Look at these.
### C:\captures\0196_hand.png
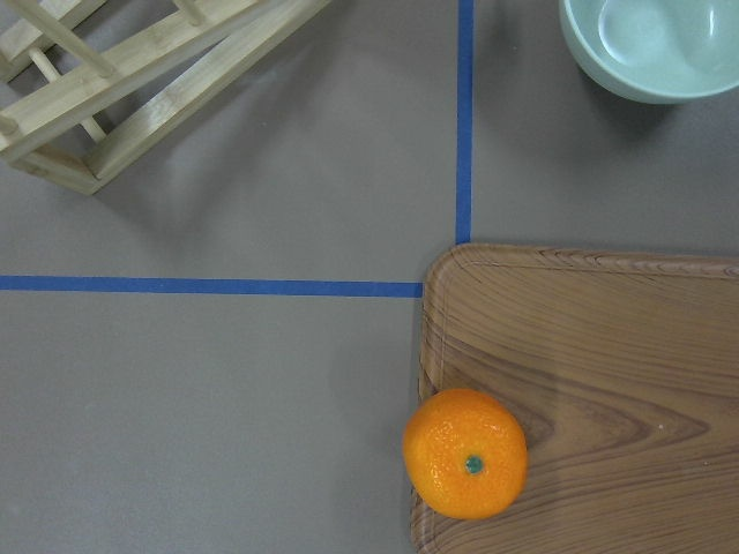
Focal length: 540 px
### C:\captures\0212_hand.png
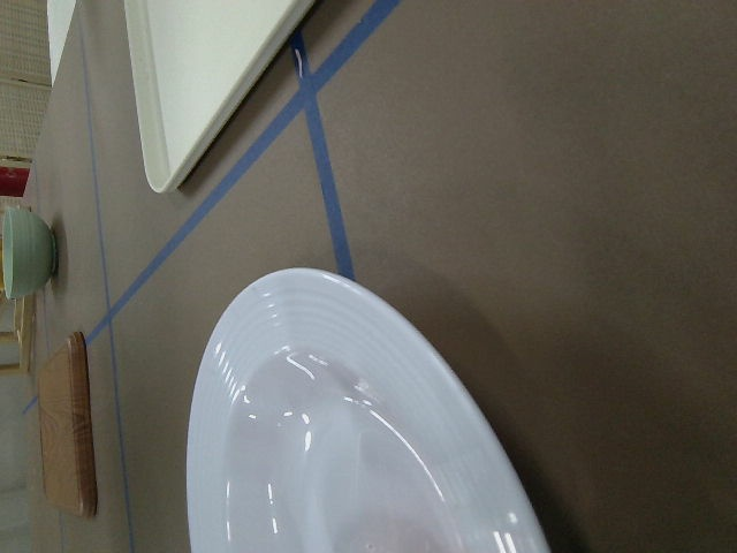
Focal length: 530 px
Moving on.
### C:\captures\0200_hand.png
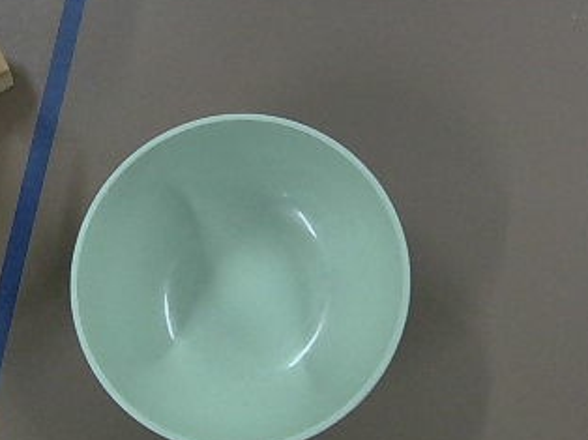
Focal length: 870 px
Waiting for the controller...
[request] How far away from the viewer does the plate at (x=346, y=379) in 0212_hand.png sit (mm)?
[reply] Roughly 191 millimeters
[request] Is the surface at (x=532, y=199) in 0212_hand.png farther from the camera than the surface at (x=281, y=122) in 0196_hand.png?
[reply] No
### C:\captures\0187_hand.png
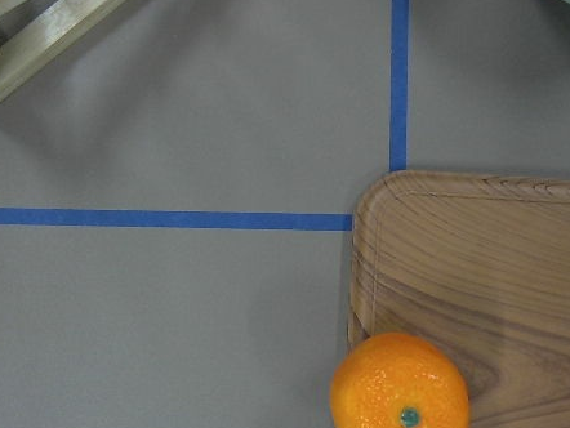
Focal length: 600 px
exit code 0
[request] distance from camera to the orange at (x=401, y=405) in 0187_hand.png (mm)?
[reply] Roughly 286 millimeters
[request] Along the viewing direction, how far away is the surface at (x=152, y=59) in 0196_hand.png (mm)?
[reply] Roughly 289 millimeters
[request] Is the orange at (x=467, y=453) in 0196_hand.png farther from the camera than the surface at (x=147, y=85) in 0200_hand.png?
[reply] No
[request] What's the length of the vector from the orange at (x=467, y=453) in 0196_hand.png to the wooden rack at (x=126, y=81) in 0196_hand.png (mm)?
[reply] Roughly 271 millimeters
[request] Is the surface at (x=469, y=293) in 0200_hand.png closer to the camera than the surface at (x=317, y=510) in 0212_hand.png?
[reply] No
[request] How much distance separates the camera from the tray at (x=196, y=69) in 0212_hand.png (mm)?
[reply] Roughly 347 millimeters
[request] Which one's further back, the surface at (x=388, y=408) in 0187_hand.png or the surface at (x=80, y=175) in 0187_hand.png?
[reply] The surface at (x=80, y=175) in 0187_hand.png
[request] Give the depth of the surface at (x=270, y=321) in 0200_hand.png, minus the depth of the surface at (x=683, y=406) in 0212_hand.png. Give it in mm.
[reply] 260 millimeters
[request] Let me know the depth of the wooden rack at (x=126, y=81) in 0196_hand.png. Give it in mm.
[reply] Roughly 289 millimeters
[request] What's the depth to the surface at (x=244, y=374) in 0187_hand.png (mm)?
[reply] Roughly 354 millimeters
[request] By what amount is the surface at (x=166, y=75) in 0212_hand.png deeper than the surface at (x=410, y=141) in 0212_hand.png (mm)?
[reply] Roughly 194 millimeters
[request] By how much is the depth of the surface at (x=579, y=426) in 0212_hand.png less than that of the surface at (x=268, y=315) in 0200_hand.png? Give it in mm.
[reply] 239 millimeters
